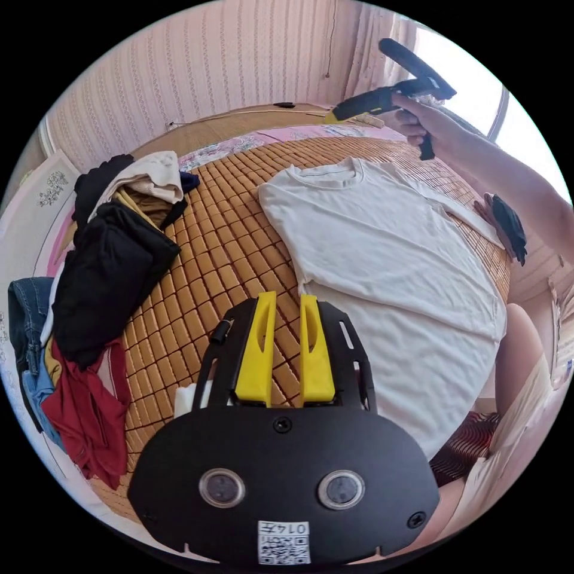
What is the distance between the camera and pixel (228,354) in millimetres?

74

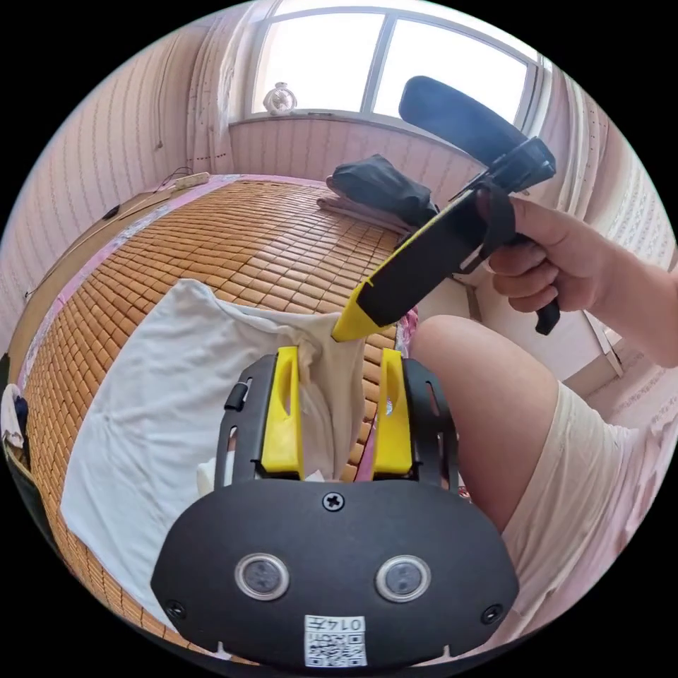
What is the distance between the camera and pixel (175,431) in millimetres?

166

